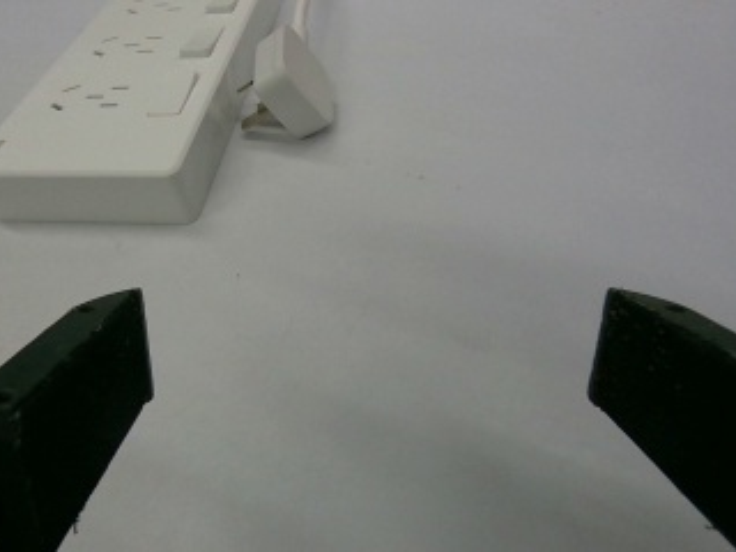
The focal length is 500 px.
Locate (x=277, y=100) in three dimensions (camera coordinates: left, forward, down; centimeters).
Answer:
(3.6, 19.5, -6.9)

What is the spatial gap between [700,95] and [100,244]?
0.836 feet

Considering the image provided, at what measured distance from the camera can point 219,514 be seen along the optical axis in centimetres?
12.1

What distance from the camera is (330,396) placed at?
0.140m

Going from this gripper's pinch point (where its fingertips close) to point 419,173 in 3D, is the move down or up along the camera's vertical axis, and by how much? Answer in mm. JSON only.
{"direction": "up", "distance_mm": 47}

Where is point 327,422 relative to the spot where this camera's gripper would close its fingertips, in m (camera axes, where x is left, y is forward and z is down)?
(0.010, 0.023, 0.033)

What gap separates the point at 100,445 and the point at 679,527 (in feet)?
0.408

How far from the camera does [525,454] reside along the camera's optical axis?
130 mm

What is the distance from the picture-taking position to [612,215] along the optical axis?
18.2 cm

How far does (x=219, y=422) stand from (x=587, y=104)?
199mm

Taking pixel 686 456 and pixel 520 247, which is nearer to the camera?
pixel 686 456

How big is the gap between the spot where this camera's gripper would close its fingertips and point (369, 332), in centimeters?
4.2

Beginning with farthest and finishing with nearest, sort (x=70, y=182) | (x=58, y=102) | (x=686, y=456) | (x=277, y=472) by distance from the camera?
(x=58, y=102) > (x=70, y=182) > (x=277, y=472) > (x=686, y=456)

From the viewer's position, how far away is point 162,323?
0.514 ft

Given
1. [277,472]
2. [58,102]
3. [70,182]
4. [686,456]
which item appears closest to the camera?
[686,456]

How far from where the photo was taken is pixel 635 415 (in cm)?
9.0

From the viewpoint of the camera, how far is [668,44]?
25.3 cm

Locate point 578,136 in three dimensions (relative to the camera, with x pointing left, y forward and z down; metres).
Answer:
(-0.085, 0.210, -0.056)

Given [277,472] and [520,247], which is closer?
[277,472]

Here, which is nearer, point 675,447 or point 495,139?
point 675,447

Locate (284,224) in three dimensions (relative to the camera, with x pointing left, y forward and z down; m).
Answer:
(0.031, 0.184, -0.019)

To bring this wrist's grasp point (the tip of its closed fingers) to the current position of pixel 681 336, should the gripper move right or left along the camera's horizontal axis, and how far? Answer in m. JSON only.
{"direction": "right", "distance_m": 0.049}

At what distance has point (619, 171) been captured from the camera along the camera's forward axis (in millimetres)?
196

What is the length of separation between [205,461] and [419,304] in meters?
0.078

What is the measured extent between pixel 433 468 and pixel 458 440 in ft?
0.033

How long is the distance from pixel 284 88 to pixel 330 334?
0.101 meters

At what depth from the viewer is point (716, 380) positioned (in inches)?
2.97
